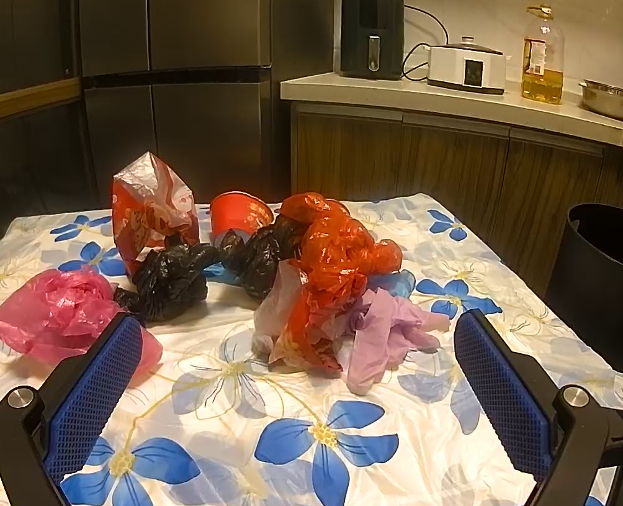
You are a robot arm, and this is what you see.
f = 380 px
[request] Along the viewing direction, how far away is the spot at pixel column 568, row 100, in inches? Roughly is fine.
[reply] approximately 45 inches
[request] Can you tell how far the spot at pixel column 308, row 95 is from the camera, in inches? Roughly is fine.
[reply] approximately 38 inches
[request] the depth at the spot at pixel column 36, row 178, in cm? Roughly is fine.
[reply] approximately 108 centimetres
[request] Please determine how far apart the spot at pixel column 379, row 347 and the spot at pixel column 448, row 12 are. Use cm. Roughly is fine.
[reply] approximately 138 centimetres
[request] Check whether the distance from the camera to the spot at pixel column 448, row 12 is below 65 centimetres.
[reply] no
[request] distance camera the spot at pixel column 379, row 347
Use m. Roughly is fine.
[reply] approximately 0.31 metres
